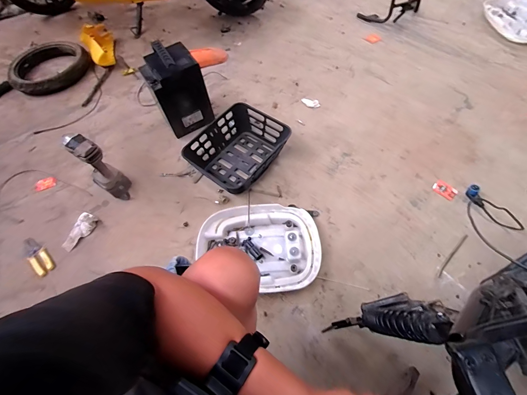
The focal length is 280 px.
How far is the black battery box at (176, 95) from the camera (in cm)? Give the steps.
Opposite edges: (153, 41), (202, 127)
True size across the line of sight ≈ 37.7 cm
Apparent size = sqrt((202 - 153)^2 + (127 - 41)^2) = 99 px
Depth = focal length * true size / apparent size = 280 * 37.7 / 99 = 106.6 cm
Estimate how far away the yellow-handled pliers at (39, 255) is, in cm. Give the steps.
Opposite edges: (26, 238), (47, 273)
True size across the line of sight ≈ 12.7 cm
Apparent size = sqrt((47 - 26)^2 + (273 - 238)^2) = 41 px
Depth = focal length * true size / apparent size = 280 * 12.7 / 41 = 86.7 cm
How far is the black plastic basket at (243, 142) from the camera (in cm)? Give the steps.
Opposite edges: (263, 112), (209, 179)
True size across the line of sight ≈ 31.7 cm
Apparent size = sqrt((263 - 209)^2 + (179 - 112)^2) = 86 px
Depth = focal length * true size / apparent size = 280 * 31.7 / 86 = 103.2 cm
